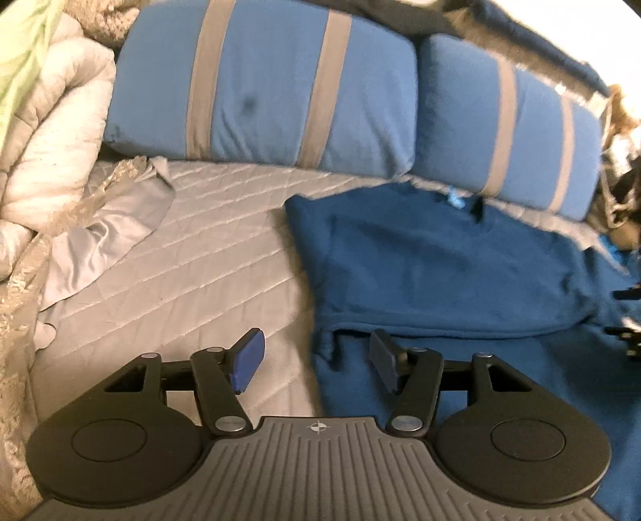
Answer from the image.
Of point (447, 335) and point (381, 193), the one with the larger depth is point (381, 193).
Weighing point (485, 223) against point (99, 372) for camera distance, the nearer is point (99, 372).
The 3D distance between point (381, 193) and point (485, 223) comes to 8 inches.
